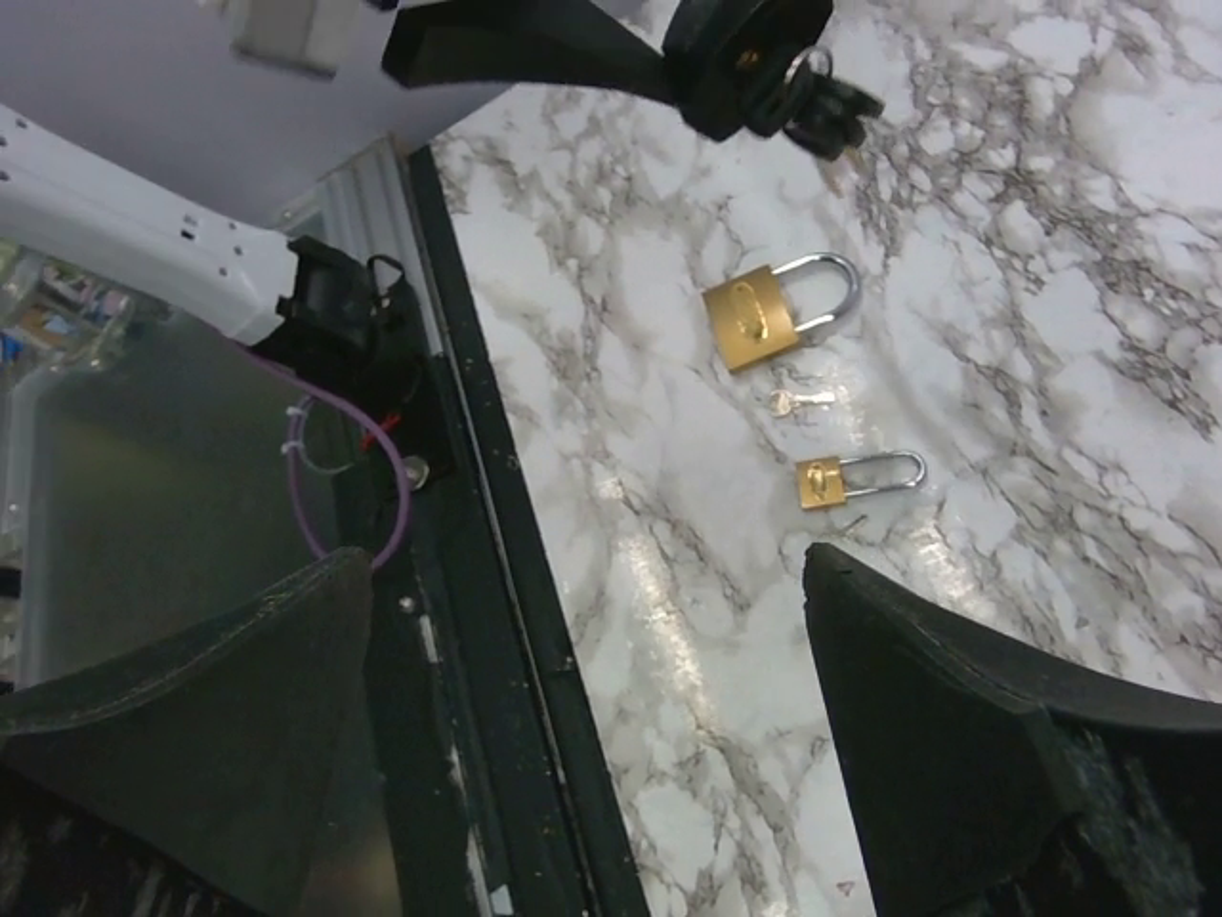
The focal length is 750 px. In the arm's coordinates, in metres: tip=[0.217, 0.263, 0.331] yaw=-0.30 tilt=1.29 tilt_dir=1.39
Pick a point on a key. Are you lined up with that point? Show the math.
Key: pixel (783, 402)
Going straight down, the gripper lands at: (813, 700)
Gap right in the image ≈ 0.001 m
Gap up in the image ≈ 0.186 m
Image right, in the arm's axes = (cos(yaw), sin(yaw)) = (cos(-0.30), sin(-0.30)) = (0.955, -0.296)
Image up, in the arm's axes = (-sin(yaw), cos(yaw)) = (0.296, 0.955)
Move = gap right * image right + gap up * image up = 0.001 * (0.955, -0.296) + 0.186 * (0.296, 0.955) = (0.056, 0.177) m
Goal = tip + move = (0.217, 0.263) + (0.056, 0.177) = (0.273, 0.440) m
Length of the move = sqrt(0.056^2 + 0.177^2) = 0.186 m
Lined up (within 0.02 m)? 0.186 >= 0.02, so no
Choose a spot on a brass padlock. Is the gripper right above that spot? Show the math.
Brass padlock: pixel (749, 310)
Going straight down, the gripper lands at: (813, 700)
Gap right in the image ≈ -0.013 m
Gap up in the image ≈ 0.249 m
Image right, in the arm's axes = (cos(yaw), sin(yaw)) = (cos(-0.30), sin(-0.30)) = (0.955, -0.296)
Image up, in the arm's axes = (-sin(yaw), cos(yaw)) = (0.296, 0.955)
Move = gap right * image right + gap up * image up = -0.013 * (0.955, -0.296) + 0.249 * (0.296, 0.955) = (0.061, 0.242) m
Goal = tip + move = (0.217, 0.263) + (0.061, 0.242) = (0.278, 0.505) m
Length of the move = sqrt(0.061^2 + 0.242^2) = 0.250 m
Lined up (within 0.02 m)? 0.250 >= 0.02, so no
